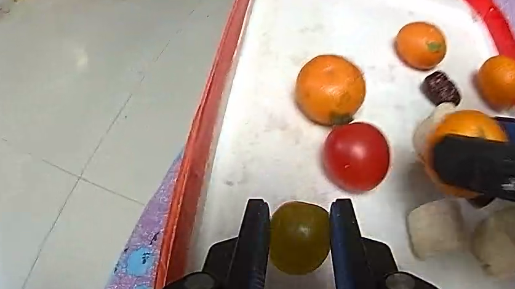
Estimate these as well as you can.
<question>Would rotating the camera to the right push the red tomato @ (x=355, y=150) further from the centre of view?</question>
<answer>No</answer>
<question>Measured horizontally, which side edge of the photo is a longer distance from the red tomato @ (x=355, y=150): right or left?</question>
<answer>Left</answer>
